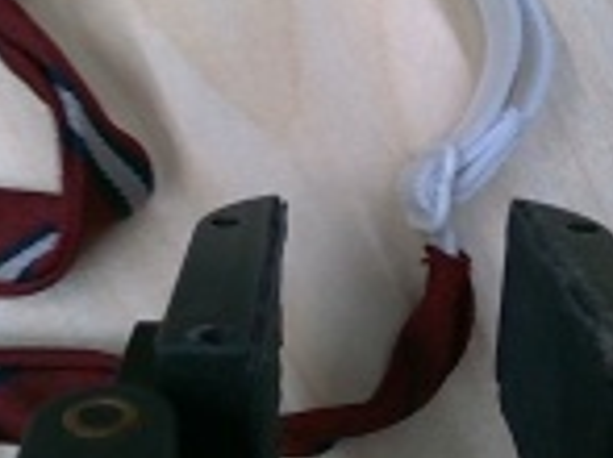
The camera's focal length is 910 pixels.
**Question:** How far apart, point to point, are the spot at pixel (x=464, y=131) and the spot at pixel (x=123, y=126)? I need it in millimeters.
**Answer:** approx 46 millimeters

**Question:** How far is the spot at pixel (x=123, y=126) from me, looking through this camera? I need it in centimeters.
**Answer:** Approximately 12.3 centimeters.

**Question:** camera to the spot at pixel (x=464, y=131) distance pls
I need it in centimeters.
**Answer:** 12.2 centimeters, roughly.

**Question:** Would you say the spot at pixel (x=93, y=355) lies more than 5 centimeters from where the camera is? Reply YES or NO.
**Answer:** YES

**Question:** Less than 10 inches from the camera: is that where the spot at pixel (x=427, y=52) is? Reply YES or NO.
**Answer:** YES

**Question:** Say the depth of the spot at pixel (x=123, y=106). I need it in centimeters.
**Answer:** About 12.3 centimeters.

